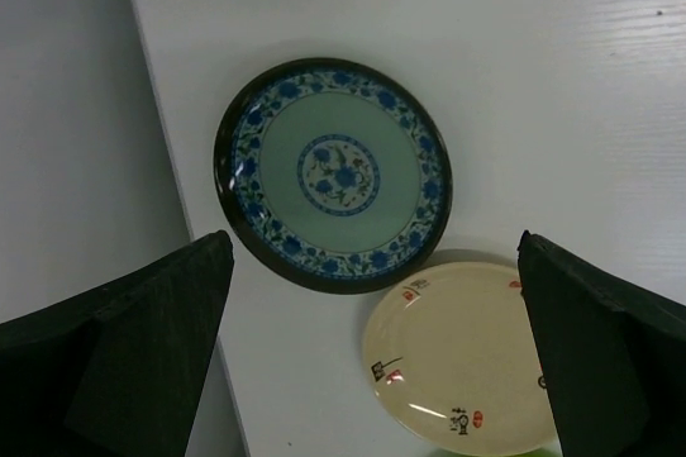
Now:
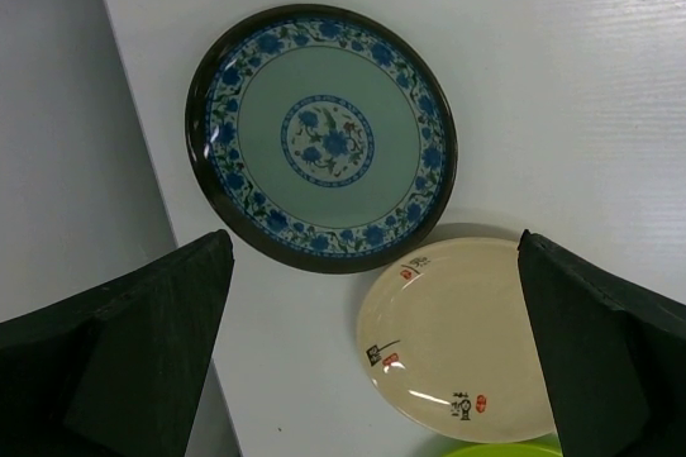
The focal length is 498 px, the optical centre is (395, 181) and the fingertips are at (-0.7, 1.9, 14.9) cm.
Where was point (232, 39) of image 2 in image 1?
[256, 88]
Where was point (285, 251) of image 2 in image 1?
[298, 273]
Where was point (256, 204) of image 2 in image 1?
[273, 230]
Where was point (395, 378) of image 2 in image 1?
[397, 392]
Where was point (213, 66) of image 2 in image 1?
[239, 110]
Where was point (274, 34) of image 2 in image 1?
[293, 82]
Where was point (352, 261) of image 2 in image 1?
[359, 283]
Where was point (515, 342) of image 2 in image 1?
[509, 360]
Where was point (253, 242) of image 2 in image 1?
[270, 264]
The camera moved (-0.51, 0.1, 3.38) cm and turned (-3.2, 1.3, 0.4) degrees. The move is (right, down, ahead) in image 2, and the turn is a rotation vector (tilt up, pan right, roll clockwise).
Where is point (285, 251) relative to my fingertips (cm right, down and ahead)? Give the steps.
Match in image 1: (298, 273)
Lens distortion: small
With the camera's turn undone = (298, 273) rotated by (3.2, -1.3, -0.4) degrees = (288, 246)
Shift in y = 246 − 251 = -5 px, too small to triangulate
Estimated depth ≈ 29.9 cm
Right of the camera = (x − centre x) × depth ÷ focal length = (285 − 395) × 29.9 ÷ 498 = -6.6 cm
Down from the camera = (y − centre y) × depth ÷ focal length = (251 − 181) × 29.9 ÷ 498 = 4.2 cm
Offset = (right, down, depth) − fingertips = (-6.6, 4.2, 29.9) − (-0.7, 1.9, 14.9) = (-5.9, 2.3, 15.0) cm
Between the fingers? no
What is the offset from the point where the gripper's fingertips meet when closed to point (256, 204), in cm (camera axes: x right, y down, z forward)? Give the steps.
Match in image 1: (273, 230)
Lens distortion: small
With the camera's turn undone = (273, 230) rotated by (3.2, -1.3, -0.4) degrees = (262, 203)
Shift in x = 262 − 256 = 6 px, too small to triangulate
Estimated depth ≈ 29.7 cm
Right of the camera = (x − centre x) × depth ÷ focal length = (256 − 395) × 29.7 ÷ 498 = -8.3 cm
Down from the camera = (y − centre y) × depth ÷ focal length = (204 − 181) × 29.7 ÷ 498 = 1.4 cm
Offset = (right, down, depth) − fingertips = (-8.3, 1.4, 29.7) − (-0.7, 1.9, 14.9) = (-7.6, -0.5, 14.8) cm
Between the fingers? no
